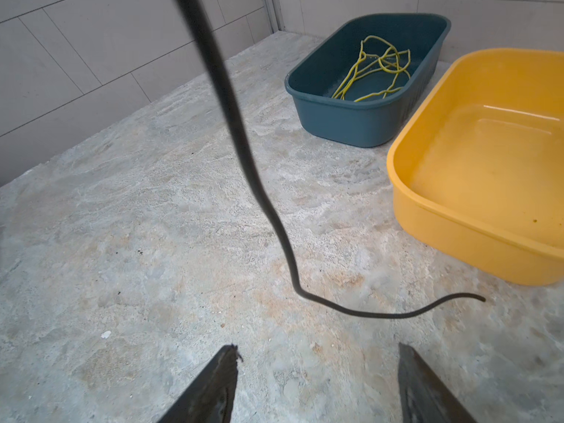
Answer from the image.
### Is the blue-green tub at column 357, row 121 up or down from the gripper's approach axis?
Move the gripper up.

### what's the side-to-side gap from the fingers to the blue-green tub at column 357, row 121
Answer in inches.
It comes to 2.1 inches to the right.

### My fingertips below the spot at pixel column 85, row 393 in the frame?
No.

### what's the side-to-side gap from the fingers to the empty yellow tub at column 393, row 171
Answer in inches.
It comes to 2.6 inches to the right.

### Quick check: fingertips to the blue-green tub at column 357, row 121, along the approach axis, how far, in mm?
Approx. 242 millimetres.

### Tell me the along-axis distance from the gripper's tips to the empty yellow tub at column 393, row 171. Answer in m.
0.135 metres from the fingertips.

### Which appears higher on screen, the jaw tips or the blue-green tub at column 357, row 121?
The blue-green tub at column 357, row 121 is higher in the photo.

